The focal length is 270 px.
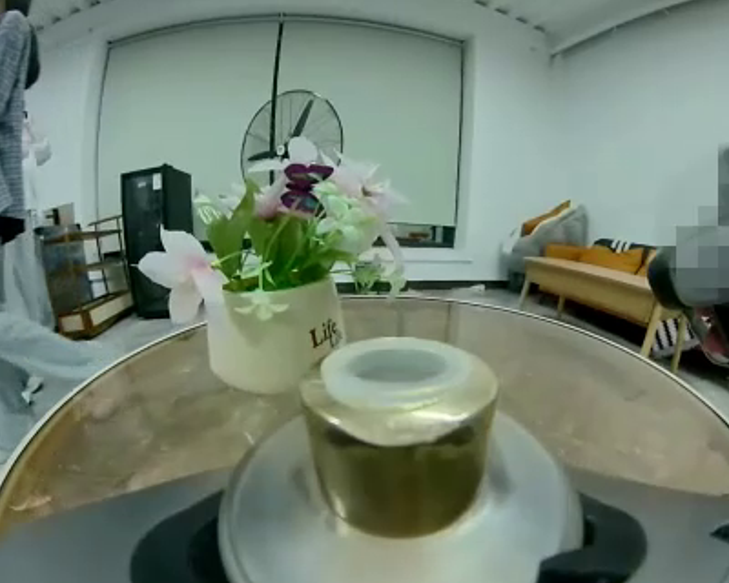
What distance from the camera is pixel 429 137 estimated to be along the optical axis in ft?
8.04

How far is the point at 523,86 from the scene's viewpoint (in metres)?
2.24

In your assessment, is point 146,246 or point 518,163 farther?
point 518,163

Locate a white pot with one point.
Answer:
(265, 348)

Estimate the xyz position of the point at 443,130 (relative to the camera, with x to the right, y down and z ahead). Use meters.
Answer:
(0.737, -1.600, 2.457)

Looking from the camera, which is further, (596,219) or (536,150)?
(536,150)

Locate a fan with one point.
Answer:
[287,135]

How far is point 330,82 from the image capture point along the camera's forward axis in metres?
2.20

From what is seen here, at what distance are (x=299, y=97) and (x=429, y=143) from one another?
1393 millimetres

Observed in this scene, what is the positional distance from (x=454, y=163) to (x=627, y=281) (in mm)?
2139

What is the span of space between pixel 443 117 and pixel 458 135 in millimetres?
230

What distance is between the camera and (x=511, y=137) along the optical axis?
235.4cm

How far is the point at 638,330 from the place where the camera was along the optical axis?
147.4 centimetres

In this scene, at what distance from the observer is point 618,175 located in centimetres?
177.3

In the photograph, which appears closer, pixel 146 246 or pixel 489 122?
pixel 146 246

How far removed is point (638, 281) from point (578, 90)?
8.524ft

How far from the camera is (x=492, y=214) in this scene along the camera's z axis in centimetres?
251.4

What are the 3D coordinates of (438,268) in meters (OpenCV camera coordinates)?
(0.695, -0.224, 2.549)

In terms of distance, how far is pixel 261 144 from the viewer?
5.655 ft

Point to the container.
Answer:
[398, 472]
